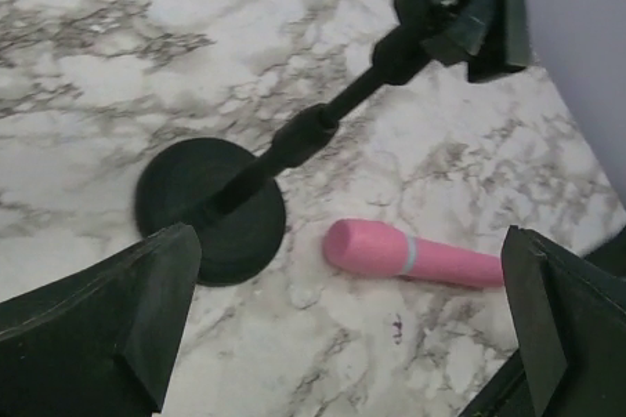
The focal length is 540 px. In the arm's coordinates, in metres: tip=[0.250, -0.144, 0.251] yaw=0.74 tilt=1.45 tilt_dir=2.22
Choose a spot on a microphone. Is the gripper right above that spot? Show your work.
Microphone: at (364, 247)
Spot straight below the gripper: (111, 375)
Gap right in the image ≈ 0.151 m
Gap up in the image ≈ 0.106 m
Image right, in the arm's axes = (cos(yaw), sin(yaw)) = (cos(0.74), sin(0.74)) = (0.738, 0.674)
Image up, in the arm's axes = (-sin(yaw), cos(yaw)) = (-0.674, 0.738)
Move = gap right × image right + gap up × image up = 0.151 × (0.738, 0.674) + 0.106 × (-0.674, 0.738) = (0.040, 0.180) m
New position = tip + move = (0.250, -0.144) + (0.040, 0.180) = (0.290, 0.036) m
Distance to move = √(0.040² + 0.180²) = 0.184 m
Lined up (within 0.02 m)? 0.184 ≥ 0.02, so no
